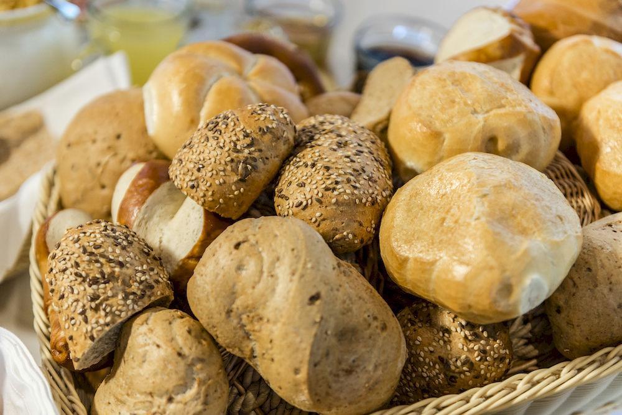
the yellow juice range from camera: 27.8 inches.
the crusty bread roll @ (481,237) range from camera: 16.0 inches.
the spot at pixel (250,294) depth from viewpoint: 15.9 inches.
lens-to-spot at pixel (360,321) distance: 16.1 inches.
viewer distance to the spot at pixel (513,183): 16.6 inches.
